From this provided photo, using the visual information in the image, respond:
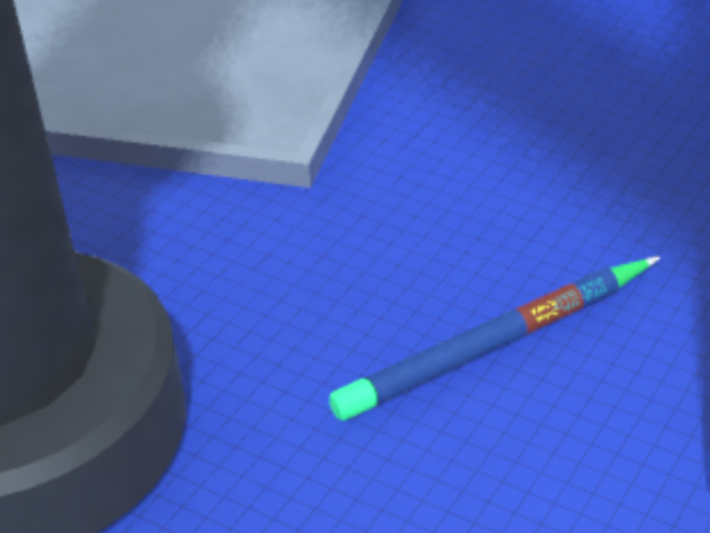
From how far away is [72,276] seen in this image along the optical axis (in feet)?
1.255

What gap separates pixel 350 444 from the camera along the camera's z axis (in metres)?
0.417

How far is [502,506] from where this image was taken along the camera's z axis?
39.5 centimetres

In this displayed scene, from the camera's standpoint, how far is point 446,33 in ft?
1.914

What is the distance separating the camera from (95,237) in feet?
1.624

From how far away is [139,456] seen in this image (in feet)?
1.291

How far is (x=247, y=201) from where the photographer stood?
50.6 cm

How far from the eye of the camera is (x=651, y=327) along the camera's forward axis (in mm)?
445

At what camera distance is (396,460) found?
411 millimetres
